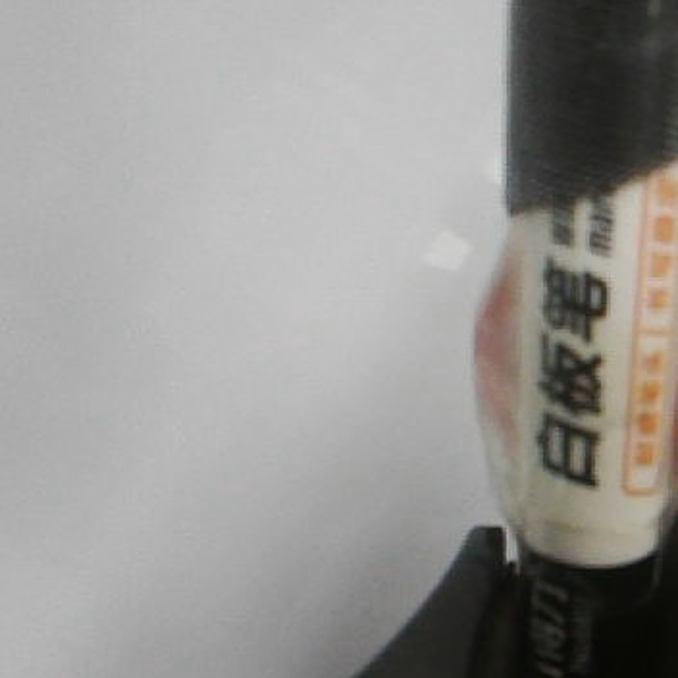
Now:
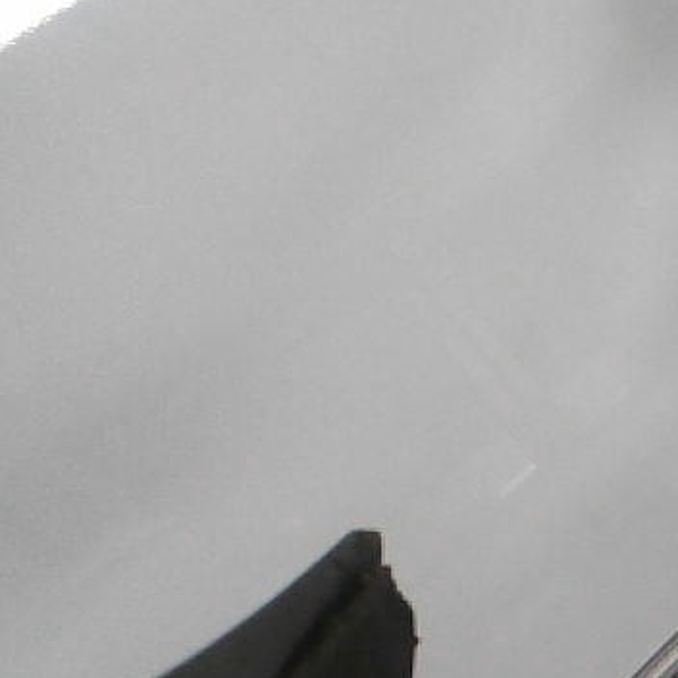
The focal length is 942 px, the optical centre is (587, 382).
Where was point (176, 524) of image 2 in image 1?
[103, 589]
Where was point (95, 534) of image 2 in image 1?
[11, 638]
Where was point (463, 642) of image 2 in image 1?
hidden
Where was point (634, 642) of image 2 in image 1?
hidden
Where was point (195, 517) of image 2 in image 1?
[122, 572]
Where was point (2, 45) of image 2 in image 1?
out of view
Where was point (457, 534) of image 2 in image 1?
[432, 466]
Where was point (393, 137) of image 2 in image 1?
[185, 31]
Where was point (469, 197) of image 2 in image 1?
[318, 77]
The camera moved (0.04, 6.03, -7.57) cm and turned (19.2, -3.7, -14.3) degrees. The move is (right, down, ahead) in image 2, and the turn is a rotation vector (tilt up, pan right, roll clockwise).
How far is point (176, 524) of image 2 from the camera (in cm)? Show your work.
Match in image 1: (103, 589)
Lens distortion: small
With the camera's turn undone = (103, 589) rotated by (-19.2, 3.7, 14.3) degrees = (47, 804)
Disparity in y = 804 - 524 = 280 px
Pixels from centre = 804 - 382 = 422 px
Depth = (focal length * move down - pixels from centre * move ahead) / disparity = (942 * 6.03 - 422 * (-7.57)) / 280 = (5680.26 - (-3194.54)) / 280 = 8874.8 / 280 = 31.7 cm
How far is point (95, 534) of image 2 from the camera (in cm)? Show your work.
Match in image 1: (11, 638)
Lens distortion: small
With the camera's turn undone = (11, 638) rotated by (-19.2, 3.7, 14.3) degrees = (-67, 833)
Disparity in y = 833 - 534 = 299 px
Pixels from centre = 833 - 382 = 451 px
Depth = (focal length * move down - pixels from centre * move ahead) / disparity = (942 * 6.03 - 451 * (-7.57)) / 299 = (5680.26 - (-3414.07)) / 299 = 9094.33 / 299 = 30.4 cm
